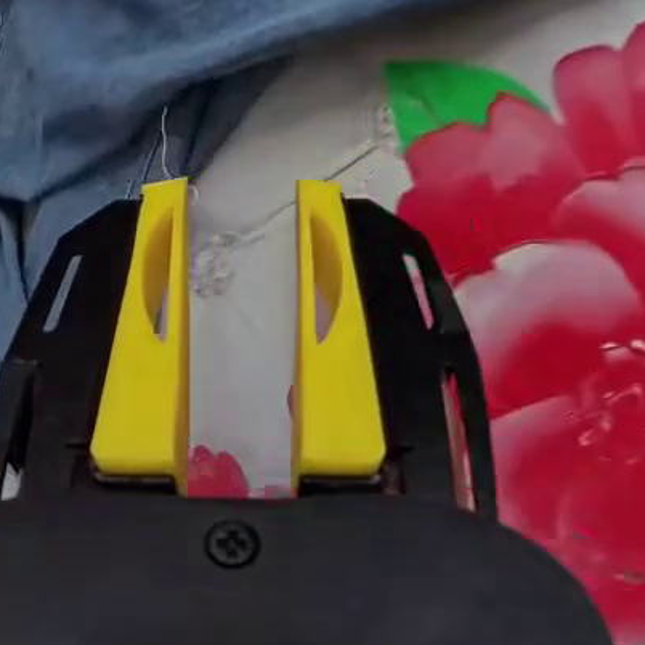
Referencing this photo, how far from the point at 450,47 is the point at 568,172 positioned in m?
0.08

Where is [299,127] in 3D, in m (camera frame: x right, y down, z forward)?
(-0.010, -0.105, 0.231)

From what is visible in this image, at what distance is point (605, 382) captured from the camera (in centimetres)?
16.7

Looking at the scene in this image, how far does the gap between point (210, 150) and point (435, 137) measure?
0.475 feet

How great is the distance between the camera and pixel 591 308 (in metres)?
0.17

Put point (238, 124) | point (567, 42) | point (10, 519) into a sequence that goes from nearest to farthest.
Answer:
point (10, 519) < point (567, 42) < point (238, 124)

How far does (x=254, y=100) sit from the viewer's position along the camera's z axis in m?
0.24

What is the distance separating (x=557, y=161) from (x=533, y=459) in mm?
121

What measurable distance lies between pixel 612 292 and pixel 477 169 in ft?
0.25

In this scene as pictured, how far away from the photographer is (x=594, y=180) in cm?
16.1

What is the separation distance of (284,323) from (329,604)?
0.652ft

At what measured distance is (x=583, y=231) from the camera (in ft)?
0.55

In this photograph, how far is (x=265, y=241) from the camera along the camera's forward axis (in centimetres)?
25.0

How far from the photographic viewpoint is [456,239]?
19.4cm

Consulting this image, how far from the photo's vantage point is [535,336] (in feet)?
0.59

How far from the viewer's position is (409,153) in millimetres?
201

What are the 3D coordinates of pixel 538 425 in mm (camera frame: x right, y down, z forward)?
(90, 46, 182)

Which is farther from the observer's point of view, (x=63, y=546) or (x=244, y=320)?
(x=244, y=320)

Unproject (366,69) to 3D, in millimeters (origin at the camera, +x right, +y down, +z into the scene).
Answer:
(27, -124, 205)

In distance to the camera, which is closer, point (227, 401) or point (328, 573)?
point (328, 573)

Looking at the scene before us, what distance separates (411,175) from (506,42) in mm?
75

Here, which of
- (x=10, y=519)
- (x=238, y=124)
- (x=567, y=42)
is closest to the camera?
(x=10, y=519)

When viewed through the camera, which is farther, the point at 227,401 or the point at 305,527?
the point at 227,401
